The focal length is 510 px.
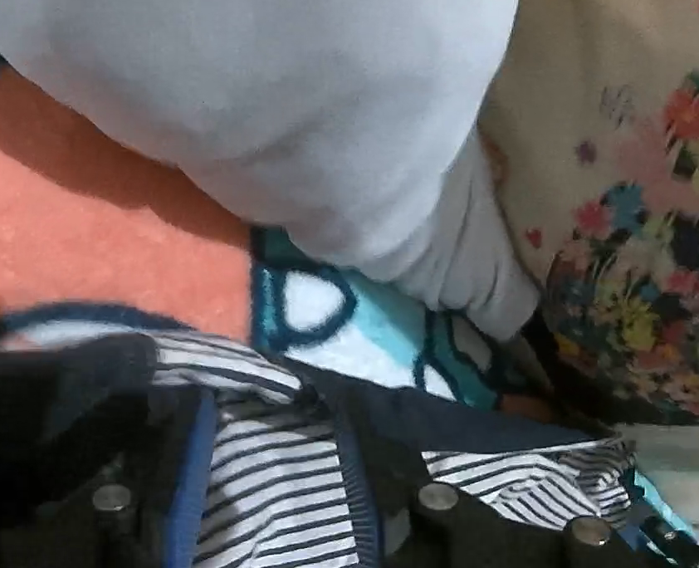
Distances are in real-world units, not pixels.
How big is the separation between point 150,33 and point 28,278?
0.312ft

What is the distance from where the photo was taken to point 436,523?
7.5cm

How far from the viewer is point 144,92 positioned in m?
0.11

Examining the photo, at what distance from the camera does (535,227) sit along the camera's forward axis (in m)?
0.19

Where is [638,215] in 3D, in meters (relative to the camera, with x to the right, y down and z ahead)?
(0.099, -0.022, 0.152)

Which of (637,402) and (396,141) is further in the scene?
(637,402)

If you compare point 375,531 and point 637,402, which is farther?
point 637,402

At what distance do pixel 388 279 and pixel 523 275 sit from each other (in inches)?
2.36

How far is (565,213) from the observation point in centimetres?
17.5

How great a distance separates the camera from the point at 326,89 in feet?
0.36

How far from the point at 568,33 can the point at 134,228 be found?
0.17 m

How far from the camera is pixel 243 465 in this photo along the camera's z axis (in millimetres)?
147

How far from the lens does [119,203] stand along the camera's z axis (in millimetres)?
171

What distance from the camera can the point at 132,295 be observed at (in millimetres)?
166

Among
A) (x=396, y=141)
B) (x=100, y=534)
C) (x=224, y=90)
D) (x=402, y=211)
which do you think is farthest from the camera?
(x=402, y=211)

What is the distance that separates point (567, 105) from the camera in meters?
0.15

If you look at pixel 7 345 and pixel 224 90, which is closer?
pixel 224 90

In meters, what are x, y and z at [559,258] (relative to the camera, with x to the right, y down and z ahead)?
(0.083, -0.009, 0.189)

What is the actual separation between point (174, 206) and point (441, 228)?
0.10 metres

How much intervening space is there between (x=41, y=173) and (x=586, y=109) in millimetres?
188

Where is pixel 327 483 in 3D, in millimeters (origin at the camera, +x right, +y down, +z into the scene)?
(-6, 66, 161)

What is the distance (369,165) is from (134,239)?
0.09 m

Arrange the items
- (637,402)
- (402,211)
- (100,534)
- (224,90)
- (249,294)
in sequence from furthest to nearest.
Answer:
(637,402) → (249,294) → (402,211) → (224,90) → (100,534)
